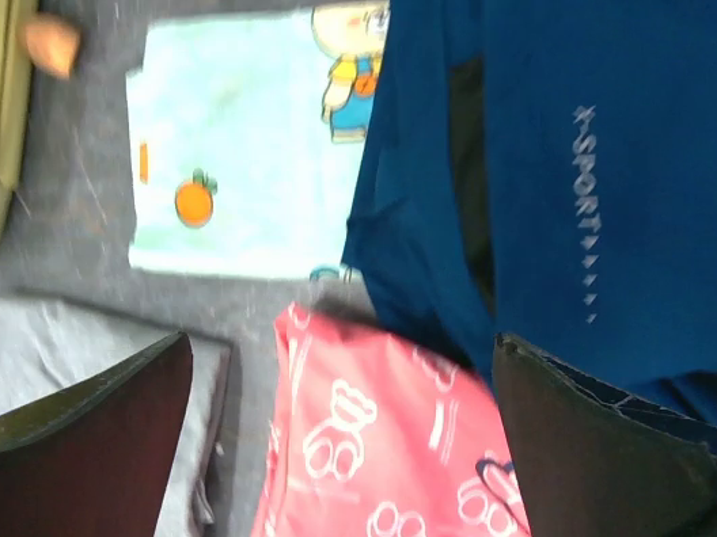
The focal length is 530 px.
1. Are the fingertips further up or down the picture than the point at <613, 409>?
Up.
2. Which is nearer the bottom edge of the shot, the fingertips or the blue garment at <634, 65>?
The fingertips.
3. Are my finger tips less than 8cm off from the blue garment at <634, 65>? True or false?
False.
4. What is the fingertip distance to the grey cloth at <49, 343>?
41.1cm.
